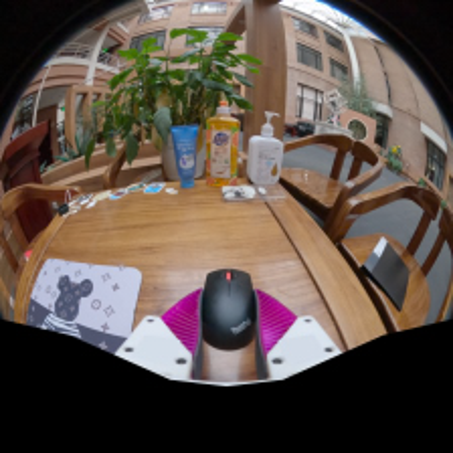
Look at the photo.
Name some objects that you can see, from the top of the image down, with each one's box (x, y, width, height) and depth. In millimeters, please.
yellow liquid bottle: [206, 101, 35, 85]; 368 mm
white pump bottle: [247, 111, 36, 73]; 411 mm
blue squeeze tube: [170, 125, 28, 63]; 378 mm
wooden chair: [281, 135, 103, 94]; 836 mm
sticker: [144, 182, 22, 12]; 451 mm
sticker: [109, 190, 18, 10]; 419 mm
sticker: [91, 190, 20, 12]; 421 mm

